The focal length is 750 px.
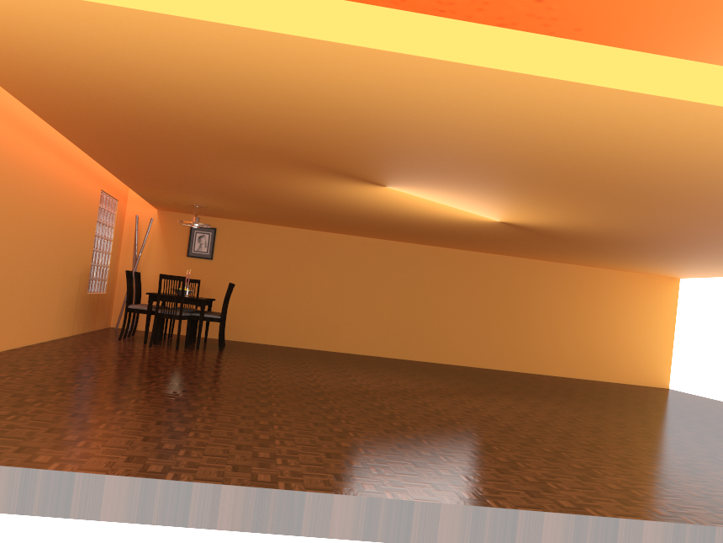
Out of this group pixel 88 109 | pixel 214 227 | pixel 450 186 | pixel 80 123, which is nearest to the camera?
pixel 88 109

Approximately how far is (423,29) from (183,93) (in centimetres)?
154

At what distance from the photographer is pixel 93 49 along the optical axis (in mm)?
3344

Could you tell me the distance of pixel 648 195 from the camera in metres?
5.19

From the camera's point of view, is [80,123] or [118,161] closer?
[80,123]

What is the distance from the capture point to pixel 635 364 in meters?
11.4

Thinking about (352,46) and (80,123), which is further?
(80,123)

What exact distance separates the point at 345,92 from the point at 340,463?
1726 mm

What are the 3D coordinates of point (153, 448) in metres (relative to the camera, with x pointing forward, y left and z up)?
(3.24, 0.90, -0.77)

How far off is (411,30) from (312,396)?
10.9 ft

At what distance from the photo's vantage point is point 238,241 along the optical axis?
1071 cm

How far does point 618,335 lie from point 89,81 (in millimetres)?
9433

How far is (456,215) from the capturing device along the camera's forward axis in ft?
24.2

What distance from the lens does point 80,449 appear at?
3.05m

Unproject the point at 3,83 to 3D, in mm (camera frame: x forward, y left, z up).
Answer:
(4195, 2004, 1050)

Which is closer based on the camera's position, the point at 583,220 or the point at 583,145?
the point at 583,145

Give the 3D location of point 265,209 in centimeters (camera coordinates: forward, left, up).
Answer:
(887, 114, 74)

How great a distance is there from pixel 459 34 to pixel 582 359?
919cm

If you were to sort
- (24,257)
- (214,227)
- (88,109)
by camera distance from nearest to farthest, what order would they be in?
(88,109), (24,257), (214,227)

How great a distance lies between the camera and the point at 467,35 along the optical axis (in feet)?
9.66

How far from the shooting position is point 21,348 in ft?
21.2

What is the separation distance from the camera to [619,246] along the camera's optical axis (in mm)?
8322

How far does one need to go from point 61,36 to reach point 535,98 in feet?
6.81
